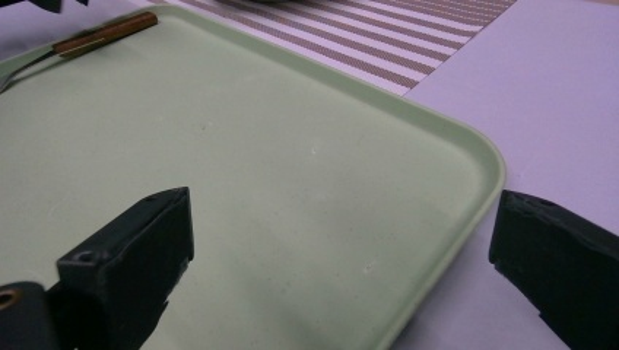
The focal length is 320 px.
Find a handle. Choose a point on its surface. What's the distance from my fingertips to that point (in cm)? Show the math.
Where the fingertips would meet: pixel (334, 193), depth ≈ 11.2 cm
Handle: pixel (72, 47), depth ≈ 29.6 cm
Ahead = object depth − fingertip depth = 29.6 − 11.2 = 18.4 cm
Right of the fingertips ≈ -23.1 cm
Down from the fingertips ≈ -12.6 cm
Total distance = √(ahead² + right² + down²) = √(18.4² + (-23.1)² + (-12.6)²) = 32.1 cm
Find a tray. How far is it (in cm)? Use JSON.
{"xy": [345, 184], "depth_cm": 17.0}
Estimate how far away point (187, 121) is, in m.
0.219
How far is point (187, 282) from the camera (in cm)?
14.2
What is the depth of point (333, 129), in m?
0.200
